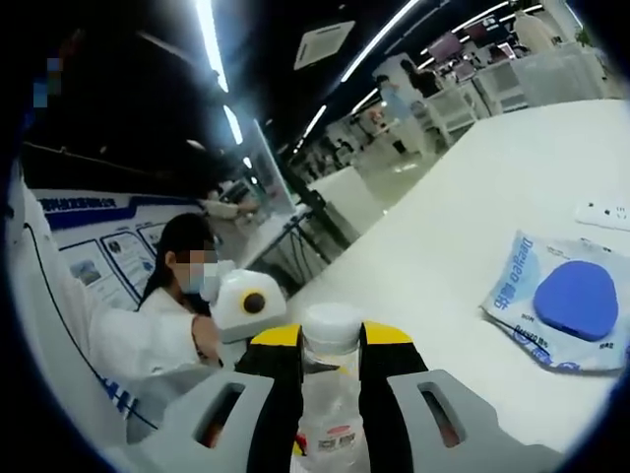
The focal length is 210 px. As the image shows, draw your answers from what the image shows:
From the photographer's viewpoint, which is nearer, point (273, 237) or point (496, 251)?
point (496, 251)

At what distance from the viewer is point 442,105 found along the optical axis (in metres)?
1.943

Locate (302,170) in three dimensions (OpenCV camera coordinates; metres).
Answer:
(-0.600, -1.502, 5.105)

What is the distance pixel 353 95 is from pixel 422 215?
5.356 m

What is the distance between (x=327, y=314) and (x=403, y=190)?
2972 mm

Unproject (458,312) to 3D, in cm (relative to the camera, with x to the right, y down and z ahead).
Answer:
(14.8, 9.2, 18.6)

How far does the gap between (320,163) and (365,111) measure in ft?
5.921

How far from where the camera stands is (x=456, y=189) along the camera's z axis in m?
0.390

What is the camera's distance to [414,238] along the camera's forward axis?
0.364m

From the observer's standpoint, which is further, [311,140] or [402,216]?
[311,140]

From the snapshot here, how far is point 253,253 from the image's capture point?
0.490m

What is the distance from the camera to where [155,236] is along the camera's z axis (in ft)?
7.134

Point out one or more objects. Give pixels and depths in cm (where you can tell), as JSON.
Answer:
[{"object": "white cap", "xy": [330, 324], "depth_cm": 10.5}, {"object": "white coat", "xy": [128, 340]}, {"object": "white power strip", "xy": [605, 213]}]

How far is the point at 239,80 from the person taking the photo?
7.674ft

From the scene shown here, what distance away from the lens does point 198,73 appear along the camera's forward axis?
153.7 centimetres

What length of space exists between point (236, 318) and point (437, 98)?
111.70 inches

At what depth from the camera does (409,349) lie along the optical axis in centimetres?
7.5

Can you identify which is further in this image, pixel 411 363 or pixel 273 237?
pixel 273 237
